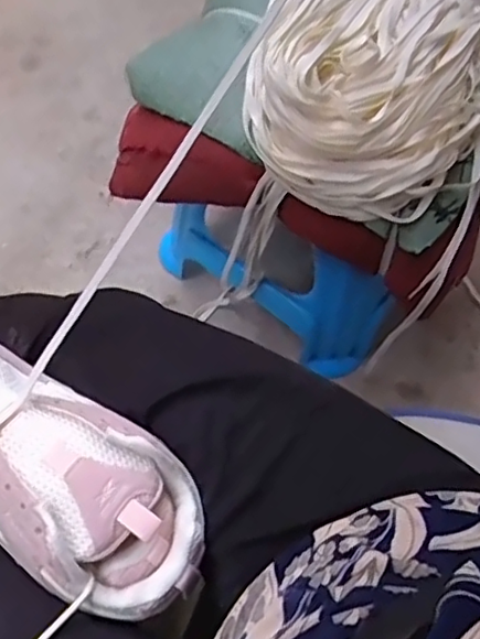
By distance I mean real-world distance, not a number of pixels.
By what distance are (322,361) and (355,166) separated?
13.36 inches

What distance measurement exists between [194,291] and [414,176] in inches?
15.55

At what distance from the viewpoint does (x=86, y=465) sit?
410 millimetres

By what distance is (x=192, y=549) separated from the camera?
1.361 feet

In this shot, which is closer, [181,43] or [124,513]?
[124,513]

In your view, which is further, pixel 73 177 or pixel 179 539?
pixel 73 177

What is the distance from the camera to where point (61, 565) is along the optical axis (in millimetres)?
389

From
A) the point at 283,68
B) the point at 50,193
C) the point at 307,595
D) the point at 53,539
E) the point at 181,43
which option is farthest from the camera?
the point at 50,193

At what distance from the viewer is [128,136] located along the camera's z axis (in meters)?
0.691

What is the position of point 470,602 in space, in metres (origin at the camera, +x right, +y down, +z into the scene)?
(0.095, 0.116, 0.278)

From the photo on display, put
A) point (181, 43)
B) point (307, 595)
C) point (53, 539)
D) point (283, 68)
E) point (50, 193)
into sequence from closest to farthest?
point (307, 595)
point (53, 539)
point (283, 68)
point (181, 43)
point (50, 193)

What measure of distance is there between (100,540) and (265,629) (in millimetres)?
112

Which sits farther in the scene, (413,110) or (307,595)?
(413,110)

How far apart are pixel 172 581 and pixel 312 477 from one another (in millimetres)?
103

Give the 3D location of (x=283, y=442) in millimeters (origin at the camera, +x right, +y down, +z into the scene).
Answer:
(27, 78, 426)

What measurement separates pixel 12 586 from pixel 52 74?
861 mm

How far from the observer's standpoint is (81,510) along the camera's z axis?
39.7 cm

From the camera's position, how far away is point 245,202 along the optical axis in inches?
25.84

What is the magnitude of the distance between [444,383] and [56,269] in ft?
1.780

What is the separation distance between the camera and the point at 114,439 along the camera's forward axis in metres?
0.417

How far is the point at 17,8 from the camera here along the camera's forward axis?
1.099 m

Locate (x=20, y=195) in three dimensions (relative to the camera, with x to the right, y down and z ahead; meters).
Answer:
(-0.314, -0.178, 0.960)

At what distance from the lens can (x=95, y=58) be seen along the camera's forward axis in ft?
3.336
